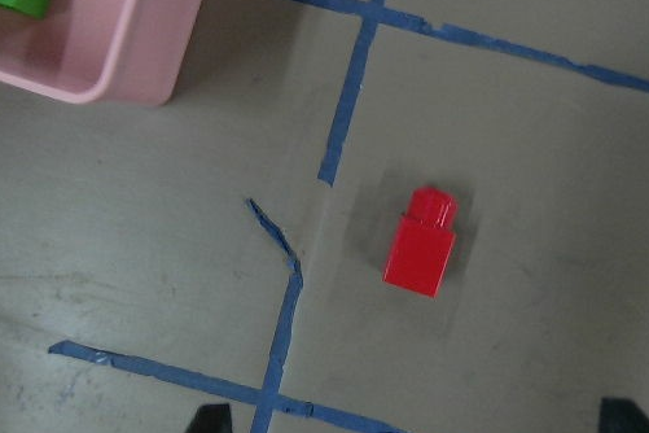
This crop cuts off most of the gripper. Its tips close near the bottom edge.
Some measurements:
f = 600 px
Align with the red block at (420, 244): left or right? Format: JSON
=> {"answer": "right"}
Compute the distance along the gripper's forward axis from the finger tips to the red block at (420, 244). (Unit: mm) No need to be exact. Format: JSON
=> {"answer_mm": 169}
